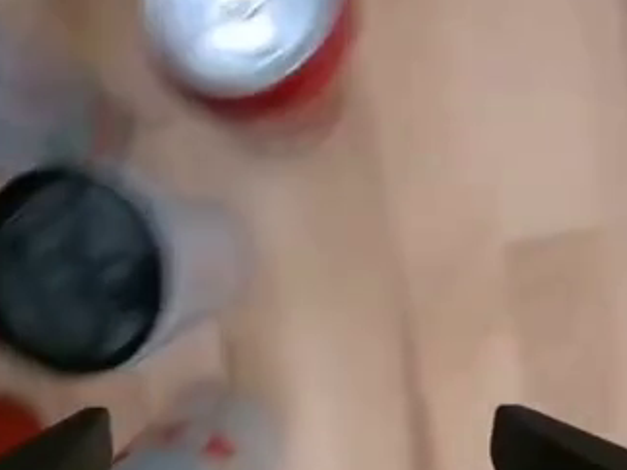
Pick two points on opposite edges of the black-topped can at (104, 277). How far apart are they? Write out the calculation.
True span ≈ 5.1 cm
Edge pixels: (86, 370), (125, 176)
Apparent span = √((125 - 86)² + (370 - 176)²) = 198 px
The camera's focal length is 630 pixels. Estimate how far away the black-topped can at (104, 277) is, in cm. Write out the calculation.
Depth = focal length · true span / apparent span = 630 · 5.1 / 198 = 16.2 cm
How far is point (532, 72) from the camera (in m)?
0.278
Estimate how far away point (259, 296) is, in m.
0.309
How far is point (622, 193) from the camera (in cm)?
28.0
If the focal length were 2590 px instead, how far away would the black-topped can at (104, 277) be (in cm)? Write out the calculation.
Depth = focal length · true span / apparent span = 2590 · 5.1 / 198 = 66.7 cm
